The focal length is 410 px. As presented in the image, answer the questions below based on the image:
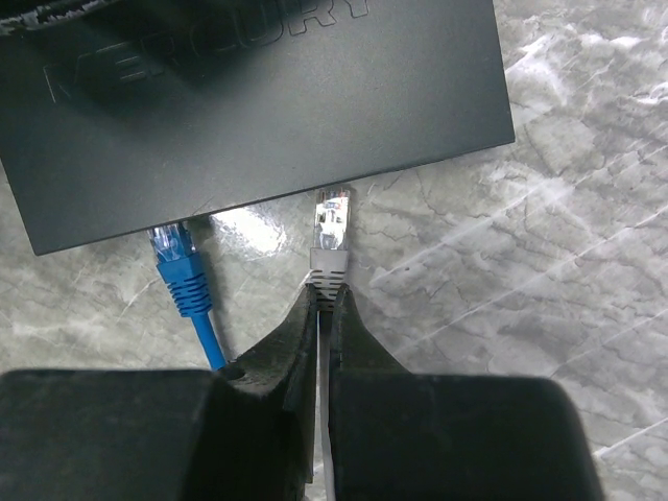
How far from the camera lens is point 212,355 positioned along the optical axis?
15.6cm

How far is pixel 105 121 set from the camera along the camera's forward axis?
0.118 metres

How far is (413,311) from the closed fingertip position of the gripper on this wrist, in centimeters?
3.4

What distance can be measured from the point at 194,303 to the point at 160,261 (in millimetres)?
19

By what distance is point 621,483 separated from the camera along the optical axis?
162mm

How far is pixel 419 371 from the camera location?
0.524ft

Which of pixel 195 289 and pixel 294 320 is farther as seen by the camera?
pixel 195 289

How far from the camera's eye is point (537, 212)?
0.145 meters

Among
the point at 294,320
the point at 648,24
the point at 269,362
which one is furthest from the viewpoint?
the point at 648,24

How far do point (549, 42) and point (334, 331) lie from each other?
0.119 m

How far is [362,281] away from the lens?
0.508 ft

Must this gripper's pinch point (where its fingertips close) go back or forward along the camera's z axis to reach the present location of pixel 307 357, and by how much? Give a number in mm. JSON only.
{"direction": "back", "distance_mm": 64}

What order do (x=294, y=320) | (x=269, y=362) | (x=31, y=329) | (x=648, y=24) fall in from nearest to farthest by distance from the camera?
(x=269, y=362), (x=294, y=320), (x=648, y=24), (x=31, y=329)

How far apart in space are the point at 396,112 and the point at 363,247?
5.3 cm

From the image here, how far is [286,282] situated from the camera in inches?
6.19

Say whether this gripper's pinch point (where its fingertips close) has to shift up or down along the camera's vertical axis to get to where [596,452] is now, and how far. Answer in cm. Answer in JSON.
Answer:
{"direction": "down", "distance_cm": 6.2}

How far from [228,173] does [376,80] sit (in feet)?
0.164

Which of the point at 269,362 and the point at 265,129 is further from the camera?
the point at 265,129

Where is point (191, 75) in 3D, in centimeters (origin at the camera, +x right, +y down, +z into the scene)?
(-4.3, -4.9, 11.6)

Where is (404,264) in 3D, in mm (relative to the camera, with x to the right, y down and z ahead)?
(23, 6, 152)

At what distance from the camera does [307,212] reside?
152mm

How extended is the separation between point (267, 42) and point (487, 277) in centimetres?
10.8

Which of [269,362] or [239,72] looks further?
[239,72]

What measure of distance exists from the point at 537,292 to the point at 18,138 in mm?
177

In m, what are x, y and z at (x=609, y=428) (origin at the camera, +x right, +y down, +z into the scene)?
(0.104, 0.070, 0.158)

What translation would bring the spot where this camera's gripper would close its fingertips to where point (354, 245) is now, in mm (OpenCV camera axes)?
(10, -19, 3)

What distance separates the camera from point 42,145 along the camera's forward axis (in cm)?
12.0
